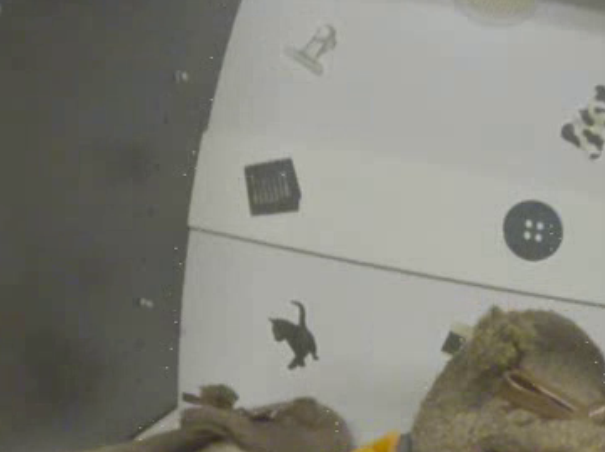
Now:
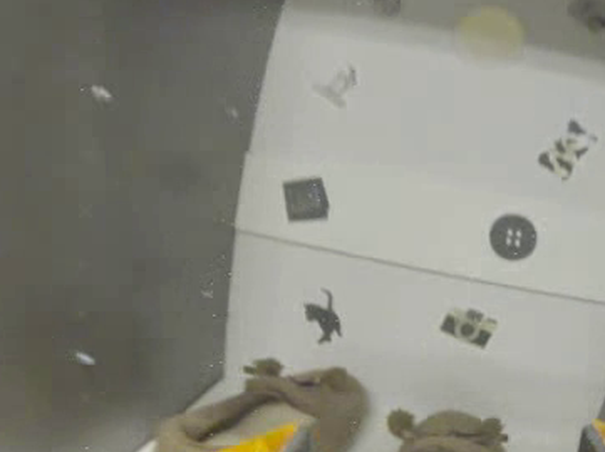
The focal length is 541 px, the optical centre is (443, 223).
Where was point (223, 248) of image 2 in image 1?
[171, 247]
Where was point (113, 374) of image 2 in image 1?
[20, 397]
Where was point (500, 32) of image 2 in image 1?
out of view
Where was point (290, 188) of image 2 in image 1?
[254, 173]
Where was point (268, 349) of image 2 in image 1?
[223, 373]
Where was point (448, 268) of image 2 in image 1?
[451, 271]
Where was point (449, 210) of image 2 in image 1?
[453, 198]
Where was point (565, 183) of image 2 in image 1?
[595, 162]
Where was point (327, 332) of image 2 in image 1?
[300, 354]
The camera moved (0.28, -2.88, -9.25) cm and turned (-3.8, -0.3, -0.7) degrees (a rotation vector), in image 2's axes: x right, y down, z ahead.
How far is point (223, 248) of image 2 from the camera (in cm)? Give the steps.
In image 1: (171, 247)
Lens distortion: too large to triangulate
Depth by eye ≈ 42.0 cm
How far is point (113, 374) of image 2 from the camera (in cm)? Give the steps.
In image 1: (20, 397)
Lens distortion: too large to triangulate
Depth by eye ≈ 27.9 cm
